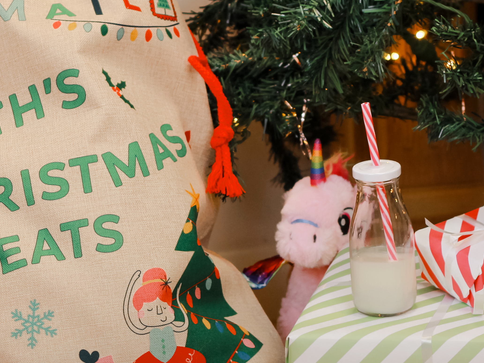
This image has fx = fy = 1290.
Query: How far off is the christmas sack @ (66, 191) from whoever took this picture in centimeters? Roughly is fine. Write numbers in words.
Result: one hundred twenty-nine centimetres
Query: Estimate the glass milk bottle's real width, not how big it looks in the image. (in centimeters) Roughly is fine. Write numbers in words.
Result: six centimetres
Query: Of the two, the pink unicorn plush @ (313, 232) and the red striped paper straw, which is closest to the camera?
Result: the red striped paper straw
Query: How long is the glass milk bottle in centimeters? Roughly is fine. Write numbers in words.
Result: fifteen centimetres
Query: What's the distance between the christmas sack @ (66, 191) and the glass milk bottle @ (372, 245) in centimeters? Roughly is fine. Write numbers in words.
Result: thirty-one centimetres
Query: Report the point-to-point distance between the red striped paper straw @ (379, 187) and the pink unicorn plush @ (313, 232). (in centimeters) Roughly is fine. Write numbers in words.
Result: twenty-one centimetres
Query: Let me know the depth of the glass milk bottle. (in centimeters) Roughly is fine. Write numbers in words.
Result: one hundred twenty-five centimetres
